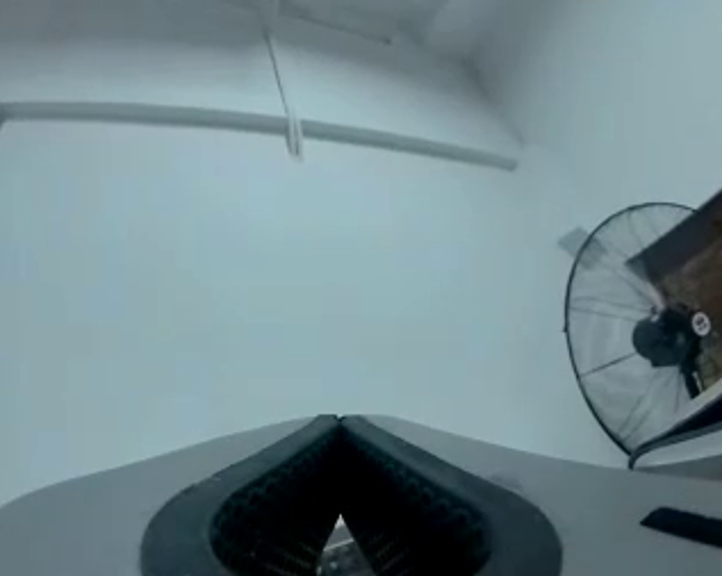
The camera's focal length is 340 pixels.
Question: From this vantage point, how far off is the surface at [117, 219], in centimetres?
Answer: approximately 69.9 centimetres

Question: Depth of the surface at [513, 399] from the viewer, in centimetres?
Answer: approximately 95.2 centimetres

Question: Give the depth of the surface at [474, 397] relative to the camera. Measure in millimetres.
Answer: approximately 906 millimetres

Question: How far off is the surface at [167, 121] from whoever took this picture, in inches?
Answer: approximately 34.3 inches

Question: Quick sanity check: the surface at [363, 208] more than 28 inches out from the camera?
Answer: yes

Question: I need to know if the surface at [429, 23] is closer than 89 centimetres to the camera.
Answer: no

